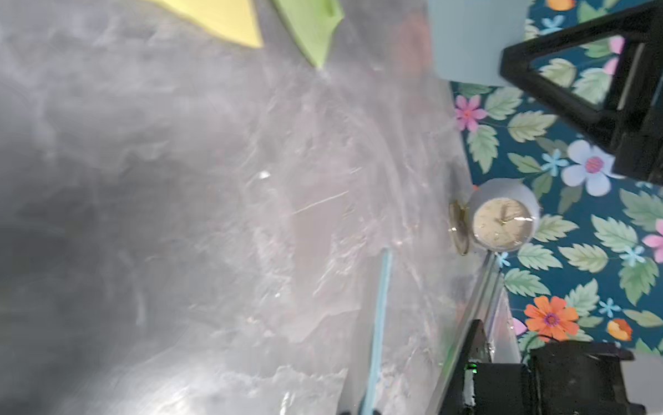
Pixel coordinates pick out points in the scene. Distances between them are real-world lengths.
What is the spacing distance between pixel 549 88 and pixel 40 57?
218mm

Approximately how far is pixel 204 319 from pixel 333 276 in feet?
0.313

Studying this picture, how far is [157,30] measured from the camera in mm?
170

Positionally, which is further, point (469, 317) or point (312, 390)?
point (469, 317)

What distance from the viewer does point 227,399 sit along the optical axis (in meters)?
0.165

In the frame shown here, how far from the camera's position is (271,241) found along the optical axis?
0.662ft

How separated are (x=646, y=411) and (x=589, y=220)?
0.375 meters

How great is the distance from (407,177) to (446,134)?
17.3 centimetres

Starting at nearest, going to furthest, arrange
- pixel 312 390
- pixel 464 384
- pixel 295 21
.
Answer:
pixel 312 390
pixel 295 21
pixel 464 384

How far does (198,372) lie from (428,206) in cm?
30.4

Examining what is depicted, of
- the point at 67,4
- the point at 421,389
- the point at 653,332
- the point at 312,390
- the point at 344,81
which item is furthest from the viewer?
the point at 653,332

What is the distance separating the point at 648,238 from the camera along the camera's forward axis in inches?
20.92

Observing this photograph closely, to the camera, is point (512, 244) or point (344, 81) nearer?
point (344, 81)

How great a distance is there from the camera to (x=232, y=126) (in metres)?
0.195

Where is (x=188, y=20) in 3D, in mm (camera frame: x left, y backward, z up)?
(65, -184, 81)

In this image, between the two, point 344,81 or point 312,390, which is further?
point 344,81

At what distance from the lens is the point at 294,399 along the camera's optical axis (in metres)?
0.195

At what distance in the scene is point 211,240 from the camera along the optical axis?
173 millimetres

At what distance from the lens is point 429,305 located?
0.363 meters

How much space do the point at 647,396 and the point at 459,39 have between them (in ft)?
0.990

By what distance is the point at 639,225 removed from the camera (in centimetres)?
53.4

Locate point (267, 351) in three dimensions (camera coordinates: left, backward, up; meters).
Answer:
(0.031, -0.187, -0.067)

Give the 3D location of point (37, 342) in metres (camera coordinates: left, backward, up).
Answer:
(0.086, -0.118, -0.038)
